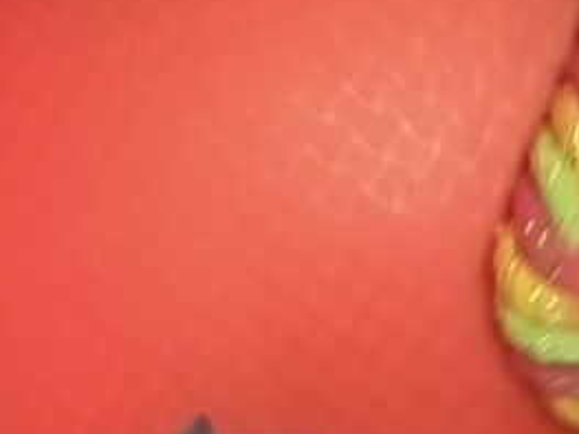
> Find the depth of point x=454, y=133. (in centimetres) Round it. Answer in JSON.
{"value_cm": 17}
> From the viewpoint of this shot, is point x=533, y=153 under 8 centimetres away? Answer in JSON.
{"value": false}
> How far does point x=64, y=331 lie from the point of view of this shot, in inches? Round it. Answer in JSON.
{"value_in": 7}
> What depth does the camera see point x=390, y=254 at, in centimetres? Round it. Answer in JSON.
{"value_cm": 17}
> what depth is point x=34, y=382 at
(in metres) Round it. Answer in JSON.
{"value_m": 0.18}
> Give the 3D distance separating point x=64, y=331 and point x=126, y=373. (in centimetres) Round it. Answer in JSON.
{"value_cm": 2}
